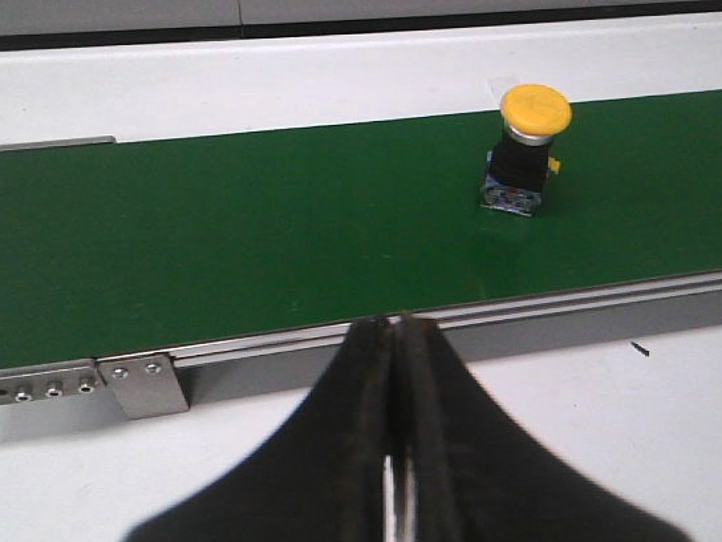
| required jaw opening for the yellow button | 3.6 centimeters |
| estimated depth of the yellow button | 34.3 centimeters |
